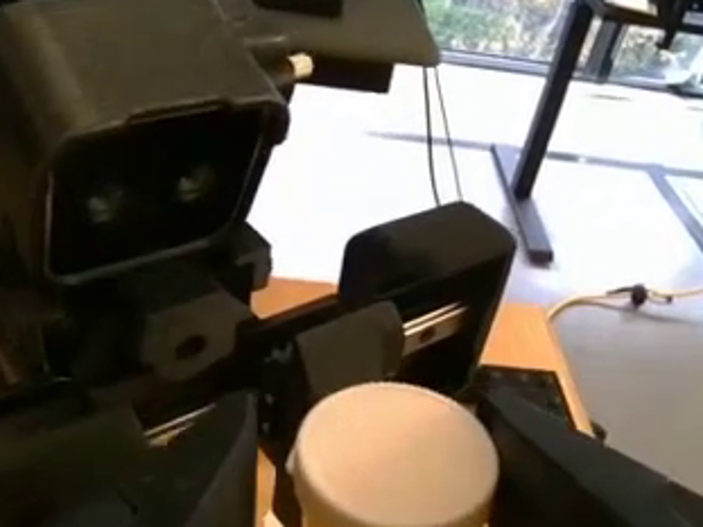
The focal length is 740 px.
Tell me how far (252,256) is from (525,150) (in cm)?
245.3

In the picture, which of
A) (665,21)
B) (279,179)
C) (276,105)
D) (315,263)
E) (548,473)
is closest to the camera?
(548,473)

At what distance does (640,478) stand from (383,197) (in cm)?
241.3

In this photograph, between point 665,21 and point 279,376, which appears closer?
point 279,376

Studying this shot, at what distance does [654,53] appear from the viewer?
11.589 feet

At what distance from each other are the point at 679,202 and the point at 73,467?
2.935 m

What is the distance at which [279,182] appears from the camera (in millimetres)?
2447

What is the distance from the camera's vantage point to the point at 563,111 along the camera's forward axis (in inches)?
130.05

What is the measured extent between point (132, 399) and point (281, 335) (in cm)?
3.6

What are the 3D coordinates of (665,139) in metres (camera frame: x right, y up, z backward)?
(1.340, 0.529, -3.236)

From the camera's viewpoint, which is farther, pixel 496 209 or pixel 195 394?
pixel 496 209

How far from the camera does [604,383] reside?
1.901 meters

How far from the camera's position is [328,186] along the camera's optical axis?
97.36 inches

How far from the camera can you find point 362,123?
288.9cm

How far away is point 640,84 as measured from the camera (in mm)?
3608

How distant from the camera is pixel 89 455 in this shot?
5.29 inches

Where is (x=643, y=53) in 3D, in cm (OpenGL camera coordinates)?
(135.2, 97.7, -352.9)

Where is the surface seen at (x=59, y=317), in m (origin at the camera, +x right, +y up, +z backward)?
(-0.061, -0.011, -0.150)

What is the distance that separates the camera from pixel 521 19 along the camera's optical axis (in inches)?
137.42

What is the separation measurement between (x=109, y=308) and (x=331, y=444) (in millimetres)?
76

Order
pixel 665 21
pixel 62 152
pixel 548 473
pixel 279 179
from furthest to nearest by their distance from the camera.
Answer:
1. pixel 279 179
2. pixel 665 21
3. pixel 62 152
4. pixel 548 473

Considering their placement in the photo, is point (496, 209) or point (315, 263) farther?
point (496, 209)

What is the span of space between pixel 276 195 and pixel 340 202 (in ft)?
0.682
